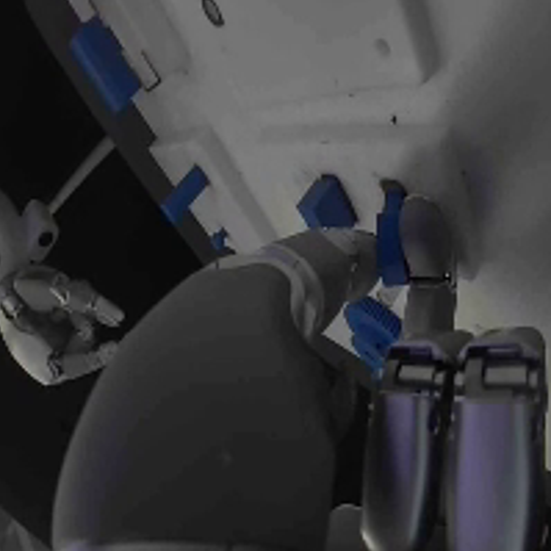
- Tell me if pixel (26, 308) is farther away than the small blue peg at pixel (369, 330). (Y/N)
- Y
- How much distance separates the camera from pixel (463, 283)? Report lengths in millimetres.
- approx. 147 millimetres
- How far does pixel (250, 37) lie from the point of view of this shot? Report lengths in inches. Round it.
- approx. 5 inches
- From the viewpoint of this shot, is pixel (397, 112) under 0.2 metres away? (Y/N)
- Y
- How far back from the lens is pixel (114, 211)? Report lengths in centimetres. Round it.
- approx. 126 centimetres
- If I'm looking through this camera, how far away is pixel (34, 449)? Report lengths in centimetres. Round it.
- approx. 123 centimetres
